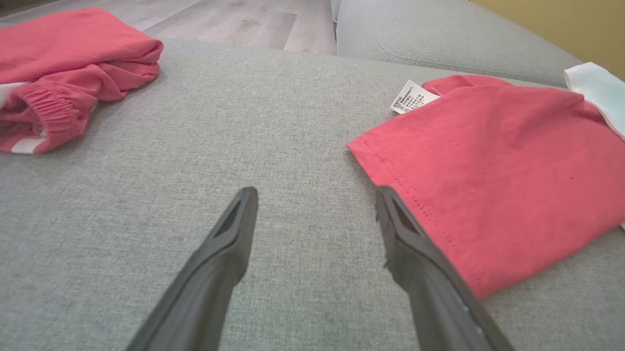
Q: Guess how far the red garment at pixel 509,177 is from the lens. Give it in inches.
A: About 7.4 inches from the camera.
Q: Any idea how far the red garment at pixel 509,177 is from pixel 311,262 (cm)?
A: Estimated: 13.9 centimetres.
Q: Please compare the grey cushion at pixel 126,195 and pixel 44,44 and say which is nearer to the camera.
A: The grey cushion at pixel 126,195 is nearer the lens.
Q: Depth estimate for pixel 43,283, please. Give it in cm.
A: Maybe 13.1 centimetres.
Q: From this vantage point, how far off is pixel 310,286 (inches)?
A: About 5.6 inches.
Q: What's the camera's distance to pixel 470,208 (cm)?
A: It's 16.2 centimetres away.
